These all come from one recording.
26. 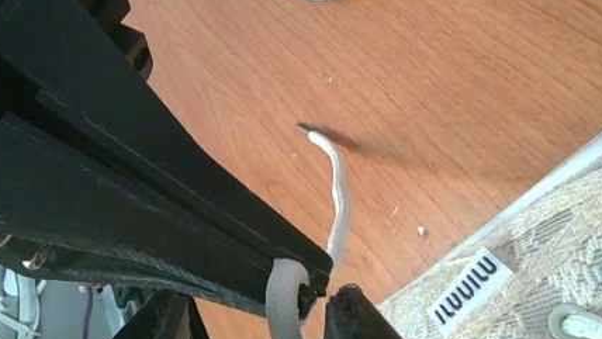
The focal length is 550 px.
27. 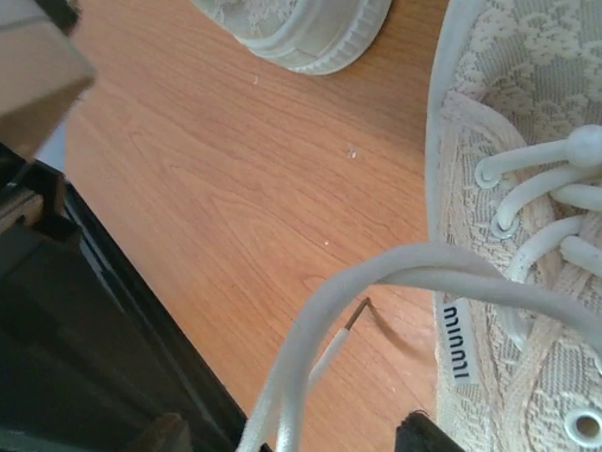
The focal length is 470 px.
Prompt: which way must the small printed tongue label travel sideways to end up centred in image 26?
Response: Left.

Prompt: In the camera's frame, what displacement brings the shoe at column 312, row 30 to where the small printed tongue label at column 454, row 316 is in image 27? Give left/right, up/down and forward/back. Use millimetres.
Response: 39 mm right; 114 mm down; 57 mm back.

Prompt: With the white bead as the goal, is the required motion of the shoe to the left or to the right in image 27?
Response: Right.

